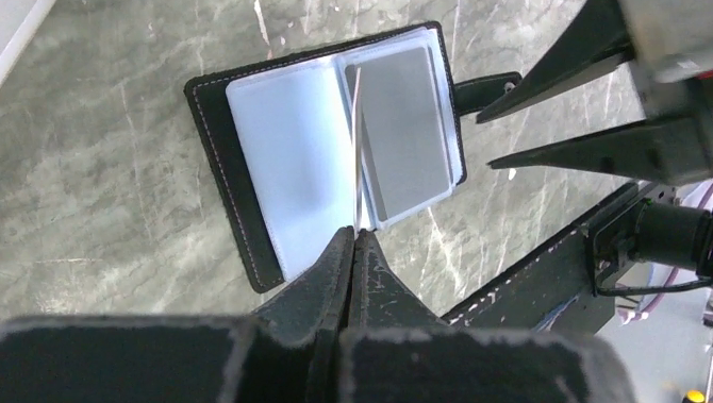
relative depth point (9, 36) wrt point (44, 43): -3.4 cm
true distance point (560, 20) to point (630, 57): 19.1 cm
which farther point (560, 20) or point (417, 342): Point (560, 20)
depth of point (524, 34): 32.7 cm
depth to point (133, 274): 19.6 cm
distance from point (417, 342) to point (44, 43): 18.8 cm
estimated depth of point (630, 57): 18.7 cm
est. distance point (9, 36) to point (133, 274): 10.0 cm
